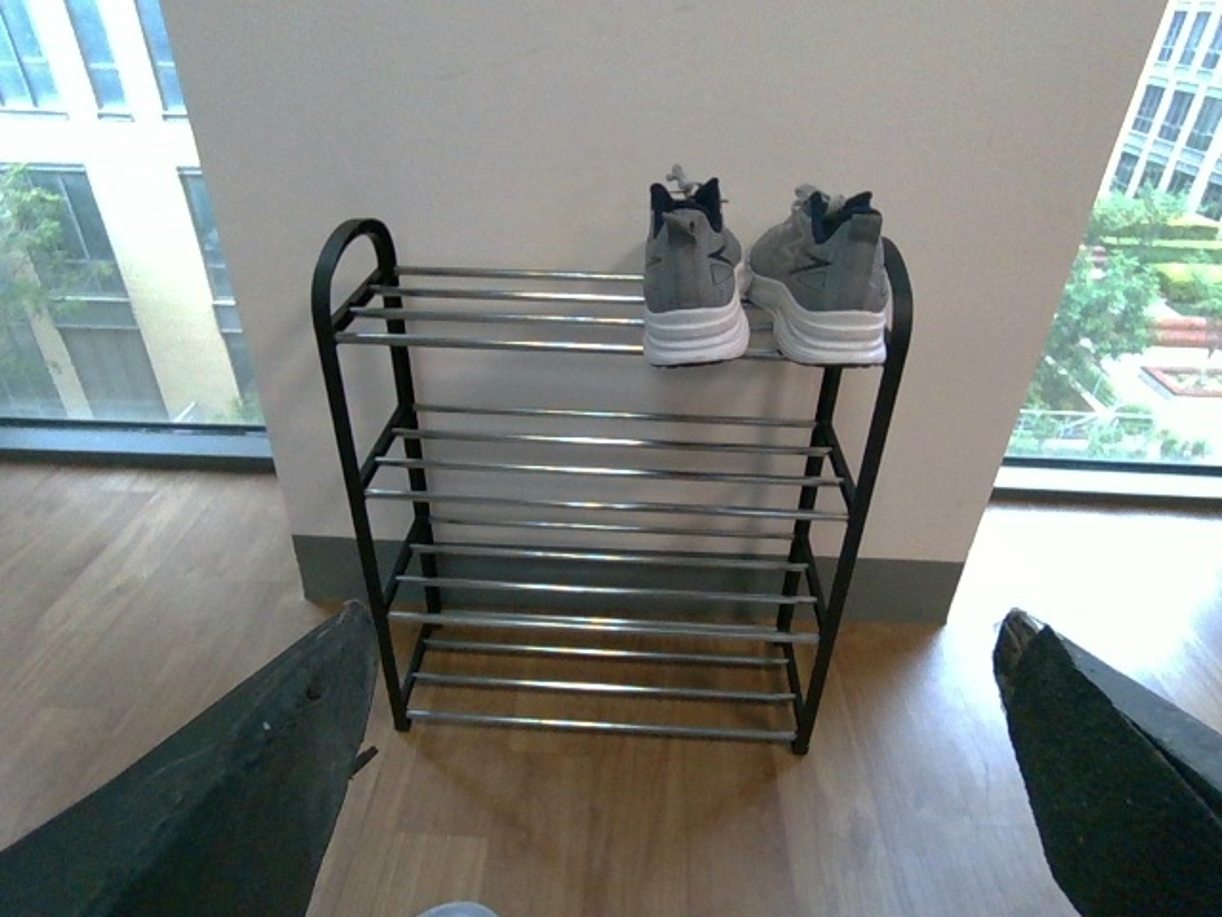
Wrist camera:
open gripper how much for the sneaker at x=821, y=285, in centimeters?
10.6 centimeters

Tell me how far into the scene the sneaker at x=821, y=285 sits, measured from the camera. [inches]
22.4 inches

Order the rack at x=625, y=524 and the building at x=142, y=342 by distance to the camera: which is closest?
the rack

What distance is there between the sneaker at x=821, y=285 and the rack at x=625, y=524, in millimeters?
427 millimeters

